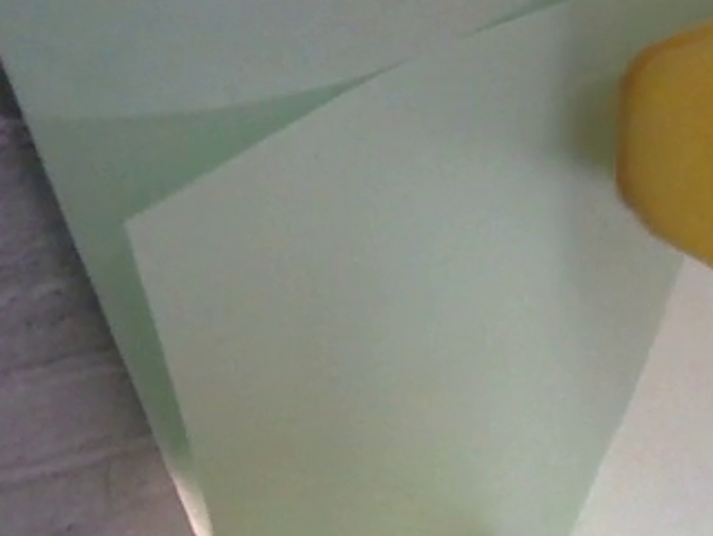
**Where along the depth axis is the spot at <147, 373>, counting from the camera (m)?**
It's 0.07 metres away.

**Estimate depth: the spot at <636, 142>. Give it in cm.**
That's 7 centimetres.

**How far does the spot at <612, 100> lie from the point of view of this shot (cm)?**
Depth: 9 centimetres.

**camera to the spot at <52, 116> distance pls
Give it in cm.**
That's 6 centimetres.

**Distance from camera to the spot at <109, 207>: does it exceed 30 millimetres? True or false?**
true

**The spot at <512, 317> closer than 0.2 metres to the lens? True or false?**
true

